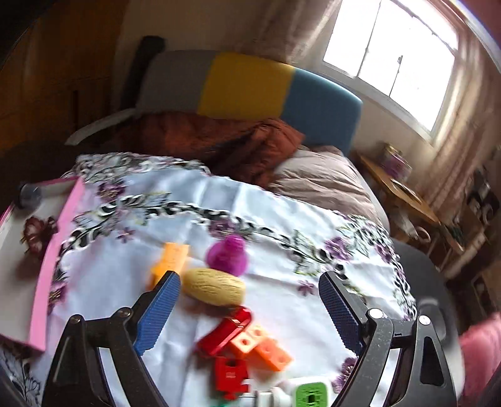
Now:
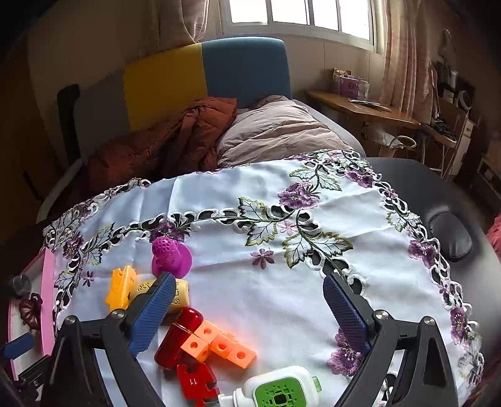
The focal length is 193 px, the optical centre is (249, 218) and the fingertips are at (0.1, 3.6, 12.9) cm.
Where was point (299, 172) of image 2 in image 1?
[343, 229]
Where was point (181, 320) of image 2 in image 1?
[237, 316]
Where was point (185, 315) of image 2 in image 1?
[240, 313]
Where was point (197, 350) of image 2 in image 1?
[247, 347]
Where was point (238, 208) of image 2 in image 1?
[293, 238]
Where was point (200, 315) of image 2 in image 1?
[253, 316]
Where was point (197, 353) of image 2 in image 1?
[246, 349]
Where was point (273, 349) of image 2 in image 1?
[298, 362]
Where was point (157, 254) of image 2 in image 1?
[228, 249]
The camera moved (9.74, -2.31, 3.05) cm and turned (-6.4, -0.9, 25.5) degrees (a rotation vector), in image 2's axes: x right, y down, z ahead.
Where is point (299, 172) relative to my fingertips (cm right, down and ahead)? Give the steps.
Match in image 1: (343, 229)
Lens distortion: too large to triangulate
Estimated depth ≈ 34.6 cm
Right of the camera ≈ 9.4 cm
Down from the camera ≈ -8.7 cm
Offset = (right, down, depth) − fingertips = (9.4, -8.7, 34.6) − (0.1, 3.6, 12.9) = (9.3, -12.3, 21.7) cm
Would closing now pinch that exact spot? no
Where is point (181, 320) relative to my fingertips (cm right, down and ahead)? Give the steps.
Match in image 1: (237, 316)
Lens distortion: too large to triangulate
Estimated depth ≈ 16.2 cm
Right of the camera ≈ -6.6 cm
Down from the camera ≈ 9.9 cm
Offset = (right, down, depth) − fingertips = (-6.6, 9.9, 16.2) − (0.1, 3.6, 12.9) = (-6.7, 6.3, 3.3) cm
Would closing now pinch that exact spot? no
